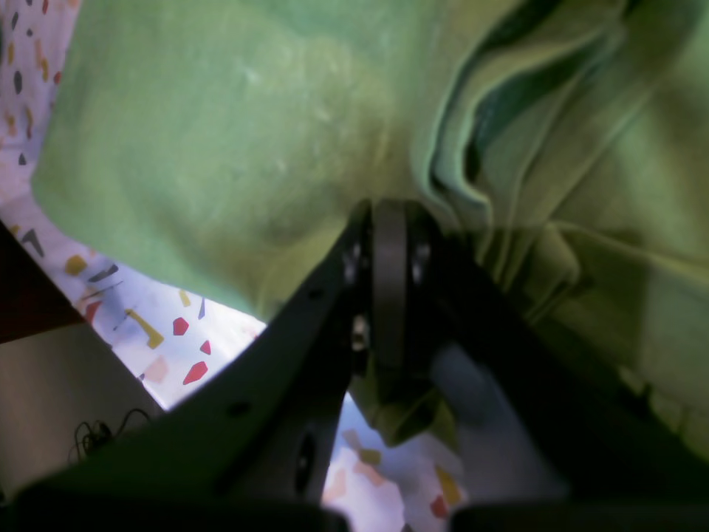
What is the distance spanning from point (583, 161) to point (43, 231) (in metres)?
0.28

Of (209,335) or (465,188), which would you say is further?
(209,335)

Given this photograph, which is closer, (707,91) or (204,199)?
(707,91)

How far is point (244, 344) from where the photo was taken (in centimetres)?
16.8

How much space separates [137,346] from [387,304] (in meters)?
0.16

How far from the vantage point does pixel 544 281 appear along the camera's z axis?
0.308ft

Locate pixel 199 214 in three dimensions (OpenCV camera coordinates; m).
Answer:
(-0.058, -0.019, 0.159)

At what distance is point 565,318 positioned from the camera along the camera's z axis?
3.65 inches

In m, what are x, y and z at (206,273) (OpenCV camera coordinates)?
(-0.056, 0.003, 0.163)

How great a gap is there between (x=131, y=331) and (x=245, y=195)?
0.11m

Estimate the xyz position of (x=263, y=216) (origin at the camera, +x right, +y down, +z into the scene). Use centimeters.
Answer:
(-3.1, -1.7, 14.6)

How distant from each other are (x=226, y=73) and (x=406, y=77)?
0.228ft

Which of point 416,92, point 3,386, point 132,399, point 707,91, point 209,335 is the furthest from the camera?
point 3,386

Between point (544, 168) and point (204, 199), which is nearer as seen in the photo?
point (544, 168)

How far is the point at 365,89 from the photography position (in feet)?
0.39

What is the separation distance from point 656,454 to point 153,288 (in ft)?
0.70

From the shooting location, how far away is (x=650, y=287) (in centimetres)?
8.2

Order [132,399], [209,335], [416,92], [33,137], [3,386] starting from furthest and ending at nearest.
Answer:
[3,386] → [132,399] → [33,137] → [209,335] → [416,92]

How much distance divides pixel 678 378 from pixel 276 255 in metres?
0.12

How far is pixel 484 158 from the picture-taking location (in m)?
0.10

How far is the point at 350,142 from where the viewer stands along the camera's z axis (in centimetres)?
12.3

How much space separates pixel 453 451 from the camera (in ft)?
0.40

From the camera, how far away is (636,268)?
0.08 m
